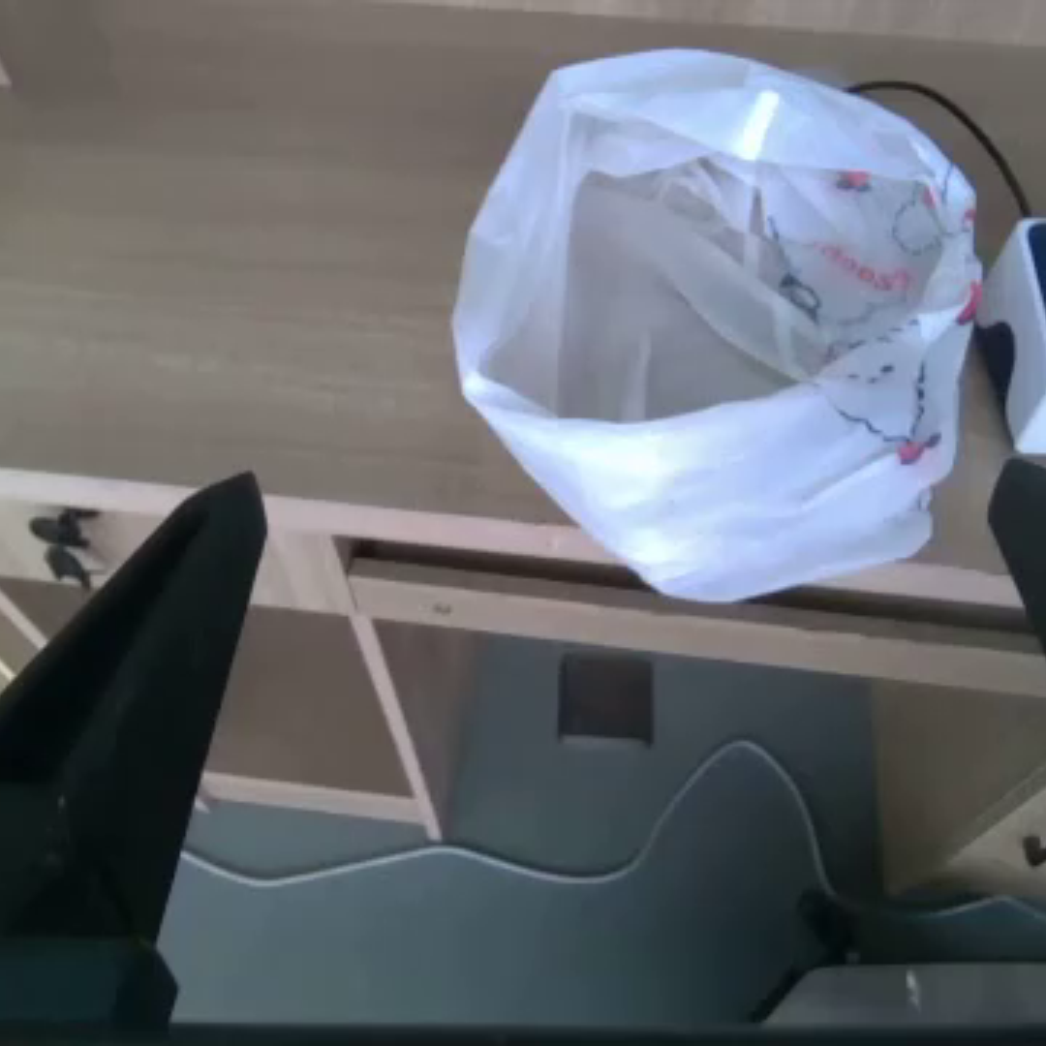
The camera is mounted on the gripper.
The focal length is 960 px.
In the real world, how wide is the bag (centimeters)?

Approximately 24.4 cm

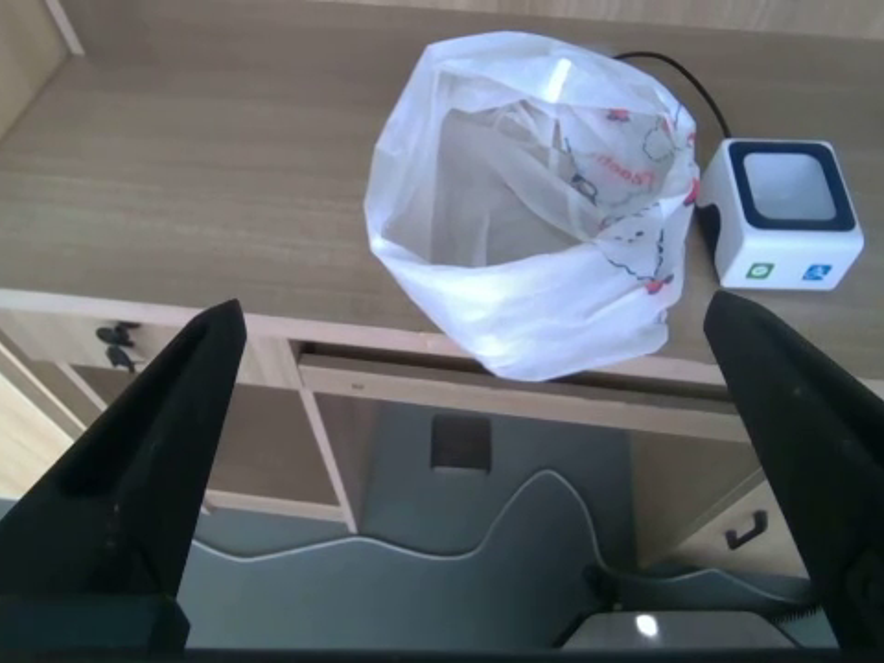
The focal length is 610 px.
In the real world, how wide is the white plastic shopping bag (centimeters)?

Approximately 24.9 cm

